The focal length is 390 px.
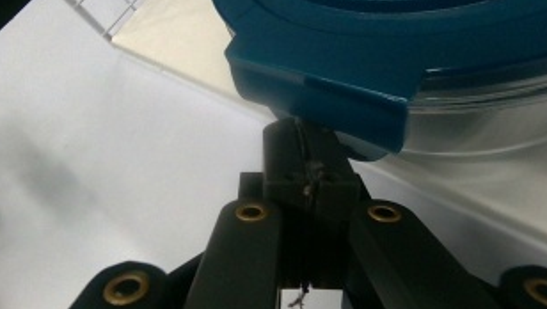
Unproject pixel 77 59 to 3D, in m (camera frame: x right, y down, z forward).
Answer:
(-0.155, -0.075, 0.295)

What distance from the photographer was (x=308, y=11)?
0.338ft

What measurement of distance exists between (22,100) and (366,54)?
30.7cm

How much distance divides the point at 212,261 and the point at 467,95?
0.061 m

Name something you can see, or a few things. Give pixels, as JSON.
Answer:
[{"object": "teal-lidded glass container", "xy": [450, 29]}]

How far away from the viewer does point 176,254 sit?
0.175m

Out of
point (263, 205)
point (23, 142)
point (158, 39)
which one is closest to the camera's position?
point (263, 205)

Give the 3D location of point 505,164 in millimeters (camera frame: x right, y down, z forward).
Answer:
(75, 3, 128)

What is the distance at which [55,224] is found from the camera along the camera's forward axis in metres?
0.213

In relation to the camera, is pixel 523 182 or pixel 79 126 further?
pixel 79 126

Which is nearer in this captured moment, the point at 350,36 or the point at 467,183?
the point at 350,36

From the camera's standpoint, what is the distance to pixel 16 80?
31.6 cm

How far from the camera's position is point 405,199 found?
14.9 cm

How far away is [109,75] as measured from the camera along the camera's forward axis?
26.6cm

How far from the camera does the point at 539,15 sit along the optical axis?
0.268ft

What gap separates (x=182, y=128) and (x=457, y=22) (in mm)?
160

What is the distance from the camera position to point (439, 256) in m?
0.065

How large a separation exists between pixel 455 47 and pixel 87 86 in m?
0.258
